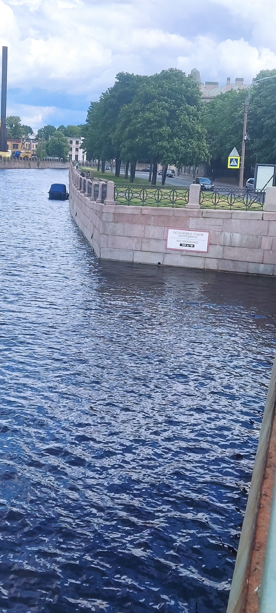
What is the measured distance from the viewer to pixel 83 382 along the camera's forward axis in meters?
12.0

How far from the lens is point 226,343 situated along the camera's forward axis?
49.9 feet

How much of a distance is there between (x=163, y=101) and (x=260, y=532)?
48.3 m

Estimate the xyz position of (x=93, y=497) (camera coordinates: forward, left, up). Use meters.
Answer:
(8.15, 0.55, -2.37)

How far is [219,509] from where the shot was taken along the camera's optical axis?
8.06 m

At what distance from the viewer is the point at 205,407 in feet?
36.5

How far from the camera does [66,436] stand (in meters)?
9.78

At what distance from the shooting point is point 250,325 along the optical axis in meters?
17.1

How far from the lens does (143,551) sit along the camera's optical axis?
23.5 ft

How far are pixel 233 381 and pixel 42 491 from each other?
5303 millimetres

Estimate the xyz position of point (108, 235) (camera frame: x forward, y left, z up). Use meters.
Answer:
(25.08, 1.14, 2.73)

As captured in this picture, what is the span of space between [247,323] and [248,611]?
14.2 m

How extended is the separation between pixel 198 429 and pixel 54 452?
91.7 inches

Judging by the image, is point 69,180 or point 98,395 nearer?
point 98,395

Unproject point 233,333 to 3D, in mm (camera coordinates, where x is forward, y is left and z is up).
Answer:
(16175, -2355, -660)

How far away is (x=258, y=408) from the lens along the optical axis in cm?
1118

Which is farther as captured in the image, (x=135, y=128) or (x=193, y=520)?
(x=135, y=128)

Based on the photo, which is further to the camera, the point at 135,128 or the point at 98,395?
the point at 135,128

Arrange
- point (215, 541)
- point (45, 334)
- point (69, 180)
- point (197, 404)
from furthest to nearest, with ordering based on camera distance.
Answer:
point (69, 180) > point (45, 334) > point (197, 404) > point (215, 541)

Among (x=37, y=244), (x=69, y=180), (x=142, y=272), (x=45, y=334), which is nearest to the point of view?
(x=45, y=334)

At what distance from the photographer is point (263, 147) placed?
2404 inches

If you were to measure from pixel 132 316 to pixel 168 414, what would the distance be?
6.86 m

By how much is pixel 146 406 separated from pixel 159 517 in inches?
130
